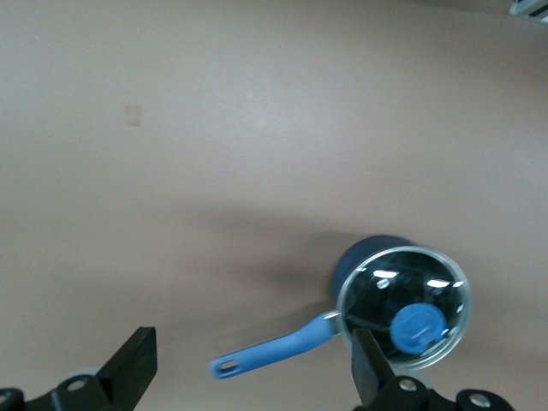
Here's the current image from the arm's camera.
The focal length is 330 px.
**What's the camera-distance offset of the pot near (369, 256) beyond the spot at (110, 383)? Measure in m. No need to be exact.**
Approx. 0.30 m.

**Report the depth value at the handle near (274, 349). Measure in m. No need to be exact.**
Approx. 0.42 m.

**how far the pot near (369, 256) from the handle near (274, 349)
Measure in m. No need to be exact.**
Approx. 0.17 m.

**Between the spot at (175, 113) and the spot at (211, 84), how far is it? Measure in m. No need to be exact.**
Approx. 0.06 m.

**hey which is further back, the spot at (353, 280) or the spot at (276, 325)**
The spot at (276, 325).

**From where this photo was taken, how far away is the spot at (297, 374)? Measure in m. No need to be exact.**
Approx. 0.53 m.

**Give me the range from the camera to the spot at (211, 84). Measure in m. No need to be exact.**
Approx. 0.46 m.

